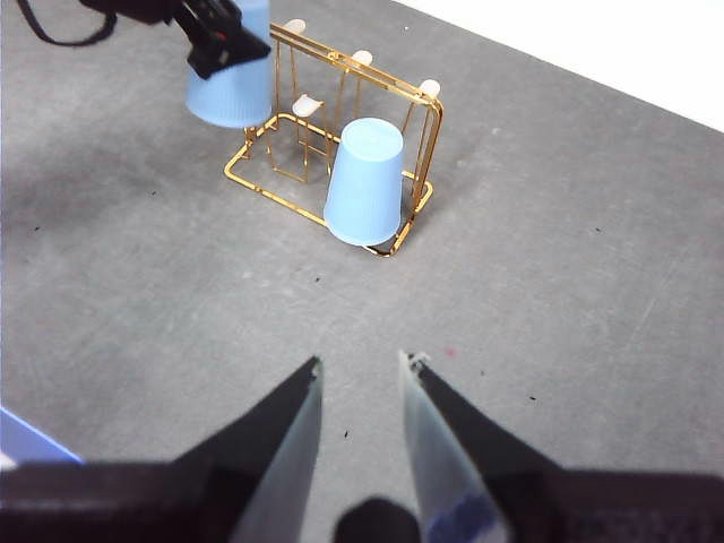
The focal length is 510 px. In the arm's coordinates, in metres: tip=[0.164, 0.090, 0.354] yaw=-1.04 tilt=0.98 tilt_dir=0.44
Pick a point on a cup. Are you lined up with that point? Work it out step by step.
Cup: pixel (363, 215)
Where the gripper would land, going straight down: (311, 540)
Offset right in the picture ≈ 0.026 m
Offset up in the picture ≈ 0.266 m
Picture right, in the arm's axes = (cos(yaw), sin(yaw)) = (cos(-1.04), sin(-1.04)) = (0.506, -0.862)
Picture up, in the arm's axes = (-sin(yaw), cos(yaw)) = (0.862, 0.506)
Move = offset right · picture right + offset up · picture up = 0.026 · (0.506, -0.862) + 0.266 · (0.862, 0.506) = (0.242, 0.112) m
New position = tip + move = (0.164, 0.090) + (0.242, 0.112) = (0.406, 0.202) m
Length of the move = √(0.242² + 0.112²) = 0.267 m
Lined up (within 0.02 m)? 0.267 ≥ 0.02, so no
